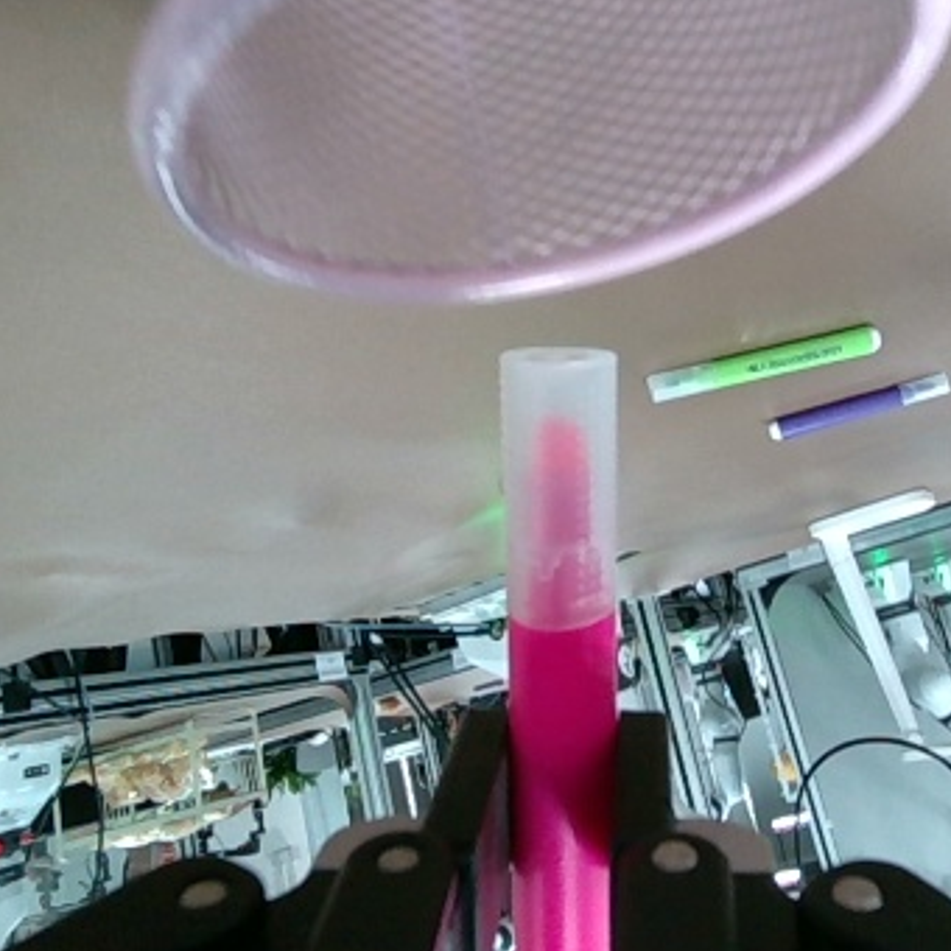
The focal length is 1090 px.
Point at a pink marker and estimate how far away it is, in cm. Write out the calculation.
Location: (555, 390)
Opposite edges: (511, 685), (614, 684)
Size in pixels = √((614 - 511)² + (685 - 684)²) = 103 px
True size ≈ 1.3 cm
Depth = focal length × true size / size in pixels = 1090 × 1.3 / 103 = 13.8 cm
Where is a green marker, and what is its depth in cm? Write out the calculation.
Location: (854, 342)
Opposite edges: (651, 388), (880, 337)
Size in pixels = √((880 - 651)² + (388 - 337)²) = 235 px
True size ≈ 13.0 cm
Depth = focal length × true size / size in pixels = 1090 × 13.0 / 235 = 60.3 cm
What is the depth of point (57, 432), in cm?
43.6
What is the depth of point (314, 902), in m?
0.115
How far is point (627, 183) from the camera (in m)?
0.161
